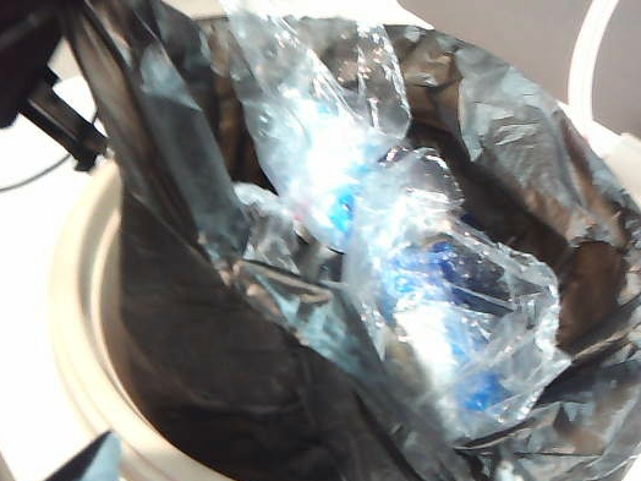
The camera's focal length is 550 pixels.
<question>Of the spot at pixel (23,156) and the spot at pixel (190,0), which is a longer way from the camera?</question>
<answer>the spot at pixel (190,0)</answer>
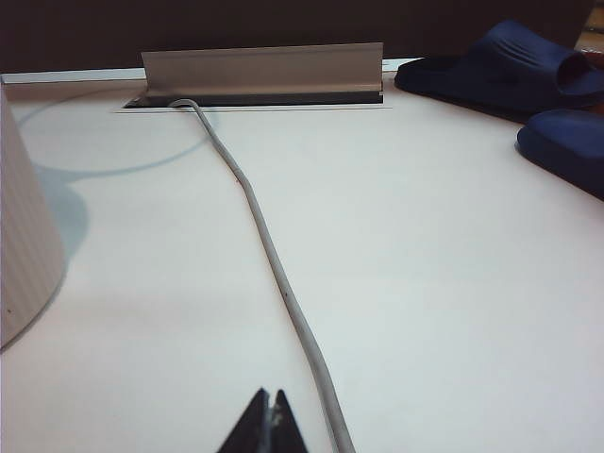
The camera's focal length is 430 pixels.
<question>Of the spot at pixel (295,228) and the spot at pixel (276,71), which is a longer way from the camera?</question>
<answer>the spot at pixel (276,71)</answer>
